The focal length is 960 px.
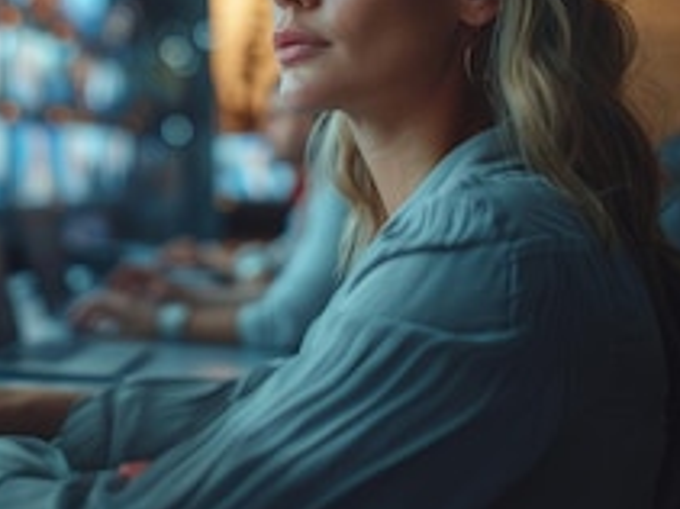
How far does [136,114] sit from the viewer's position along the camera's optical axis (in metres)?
4.32

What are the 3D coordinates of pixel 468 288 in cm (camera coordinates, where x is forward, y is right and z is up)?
(67, 9, -2)

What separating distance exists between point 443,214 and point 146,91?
3826 mm

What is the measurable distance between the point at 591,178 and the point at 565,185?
2.4 inches

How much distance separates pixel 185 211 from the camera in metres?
4.42

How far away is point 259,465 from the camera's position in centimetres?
63

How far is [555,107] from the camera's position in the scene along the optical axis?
33.4 inches

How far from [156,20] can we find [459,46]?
368 cm

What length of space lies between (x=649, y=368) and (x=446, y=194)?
20 centimetres

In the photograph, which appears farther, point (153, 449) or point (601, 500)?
point (153, 449)

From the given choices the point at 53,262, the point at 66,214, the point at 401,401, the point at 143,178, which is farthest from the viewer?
the point at 143,178

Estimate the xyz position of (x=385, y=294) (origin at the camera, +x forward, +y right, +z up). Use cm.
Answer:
(69, 3, -3)

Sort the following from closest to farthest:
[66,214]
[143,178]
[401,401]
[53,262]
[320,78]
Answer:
1. [401,401]
2. [320,78]
3. [53,262]
4. [66,214]
5. [143,178]

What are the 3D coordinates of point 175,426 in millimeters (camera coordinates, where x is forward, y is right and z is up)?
(1061, -182, -187)

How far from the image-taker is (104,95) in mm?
3952

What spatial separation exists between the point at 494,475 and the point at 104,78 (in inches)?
141

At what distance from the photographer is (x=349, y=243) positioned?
1.31 meters

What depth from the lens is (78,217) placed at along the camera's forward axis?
3630 millimetres

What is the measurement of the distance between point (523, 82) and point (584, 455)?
1.12ft

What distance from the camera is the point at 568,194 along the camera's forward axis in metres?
0.78

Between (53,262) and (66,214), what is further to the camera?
(66,214)

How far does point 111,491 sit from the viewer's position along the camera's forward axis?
2.24 feet

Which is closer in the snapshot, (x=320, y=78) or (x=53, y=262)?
(x=320, y=78)
